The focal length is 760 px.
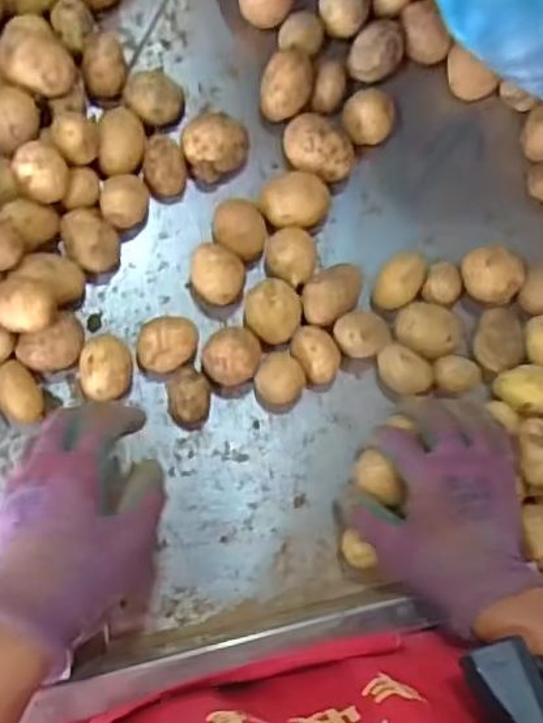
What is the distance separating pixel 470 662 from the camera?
1.272 ft

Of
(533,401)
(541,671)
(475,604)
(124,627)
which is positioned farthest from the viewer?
(533,401)

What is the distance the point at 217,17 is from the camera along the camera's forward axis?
0.595 m

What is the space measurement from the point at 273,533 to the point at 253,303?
0.544ft

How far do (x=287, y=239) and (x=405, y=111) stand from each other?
0.482ft

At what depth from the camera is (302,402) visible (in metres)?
0.572

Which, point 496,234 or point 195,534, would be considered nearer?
point 195,534

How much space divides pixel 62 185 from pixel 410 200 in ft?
0.865

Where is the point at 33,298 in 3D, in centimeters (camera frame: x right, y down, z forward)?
(-15.2, -3.9, 48.5)

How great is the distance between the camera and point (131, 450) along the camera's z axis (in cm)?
54.2

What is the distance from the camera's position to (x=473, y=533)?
467 millimetres

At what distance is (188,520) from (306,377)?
13.3 centimetres

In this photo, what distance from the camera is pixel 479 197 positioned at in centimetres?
60.6

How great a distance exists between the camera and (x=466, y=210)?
60.6 cm

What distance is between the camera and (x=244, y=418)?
558 mm

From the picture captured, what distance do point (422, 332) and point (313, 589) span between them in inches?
7.98

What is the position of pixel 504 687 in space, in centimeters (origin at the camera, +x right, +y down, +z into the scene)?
(11.9, 16.7, 37.5)

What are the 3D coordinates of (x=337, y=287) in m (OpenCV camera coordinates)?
(0.047, -0.051, 0.555)

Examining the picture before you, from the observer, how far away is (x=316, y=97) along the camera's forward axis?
22.96 inches

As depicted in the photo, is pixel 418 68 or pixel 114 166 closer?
pixel 114 166

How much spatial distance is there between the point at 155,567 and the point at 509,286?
0.324 m

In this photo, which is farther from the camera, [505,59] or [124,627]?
[124,627]

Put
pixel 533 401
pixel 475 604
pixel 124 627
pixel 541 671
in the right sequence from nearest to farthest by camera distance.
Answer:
pixel 541 671 < pixel 475 604 < pixel 124 627 < pixel 533 401
